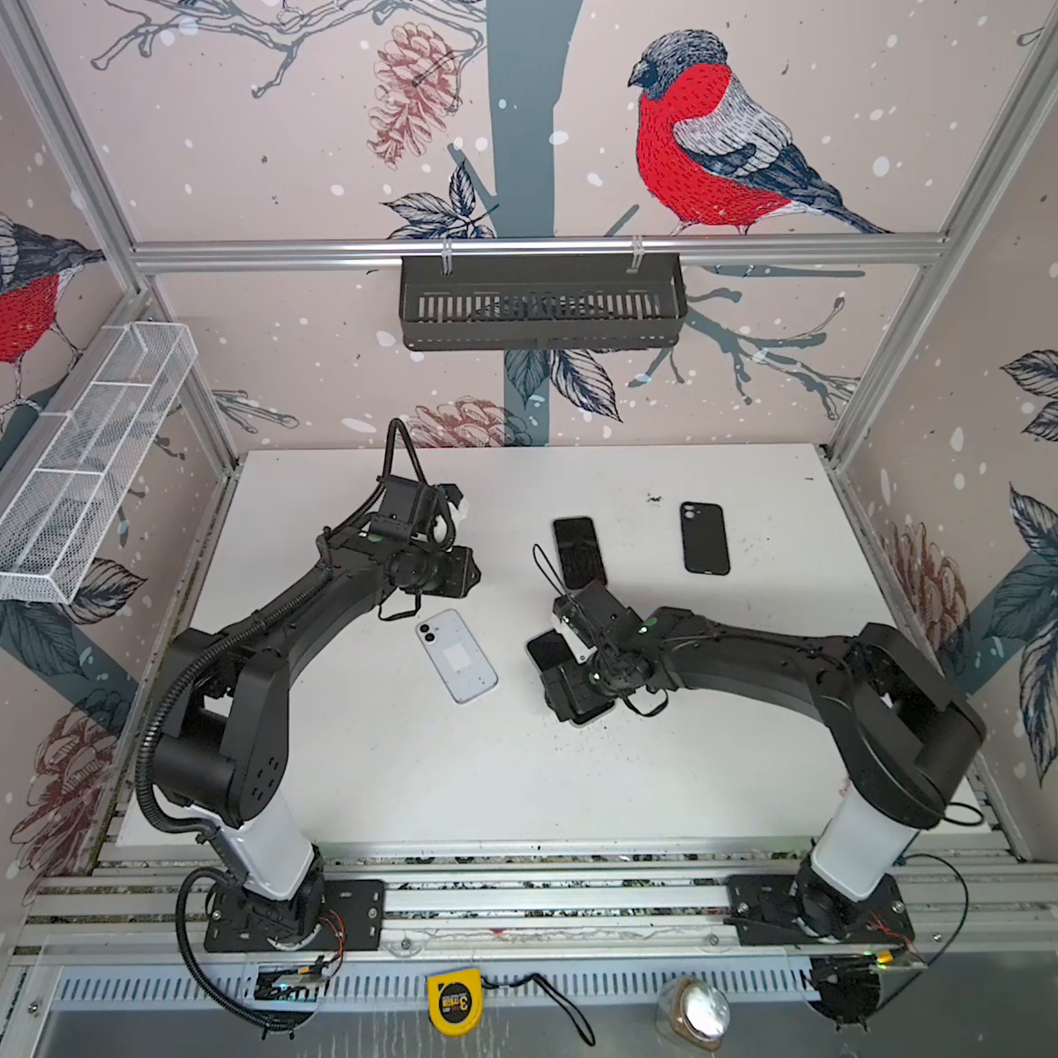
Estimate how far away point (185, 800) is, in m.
0.48
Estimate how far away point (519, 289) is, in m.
0.96
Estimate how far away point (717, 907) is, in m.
0.76
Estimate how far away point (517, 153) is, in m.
0.88
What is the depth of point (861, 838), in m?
0.57
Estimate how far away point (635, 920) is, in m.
0.75
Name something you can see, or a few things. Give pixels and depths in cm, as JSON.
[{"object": "pink phone case", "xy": [582, 564], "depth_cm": 107.8}, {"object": "yellow tape measure", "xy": [449, 993], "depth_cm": 68.3}, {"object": "horizontal aluminium rail", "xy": [548, 249], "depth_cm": 96.2}]
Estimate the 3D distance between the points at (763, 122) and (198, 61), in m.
0.72
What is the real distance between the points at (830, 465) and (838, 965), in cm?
85.0
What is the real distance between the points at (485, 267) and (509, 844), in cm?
79.4
